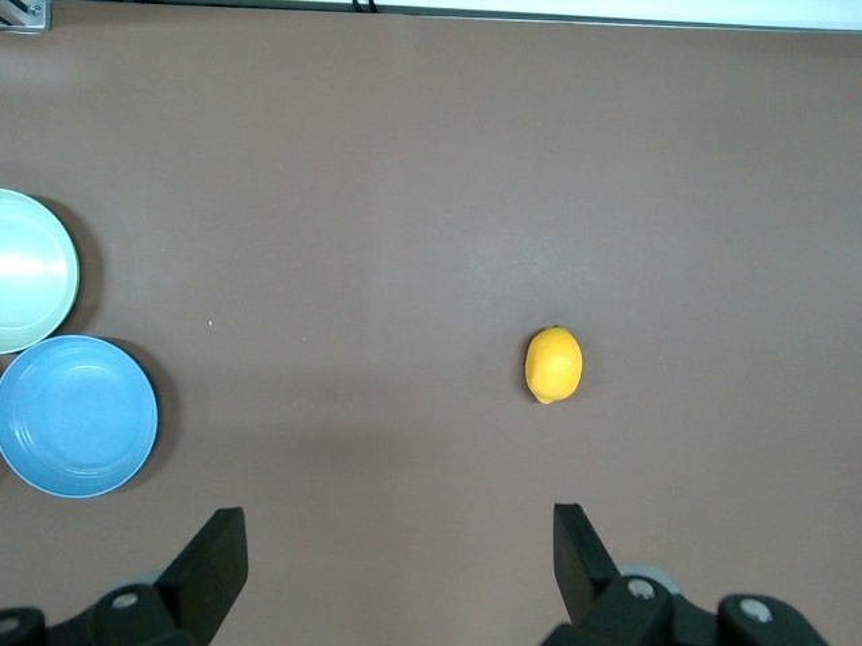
In order to be centred horizontally, the blue plate at (78, 413) would have to be shifted to the right.
Carrying the blue plate at (78, 413) to the lemon means a horizontal move to the right in the frame.
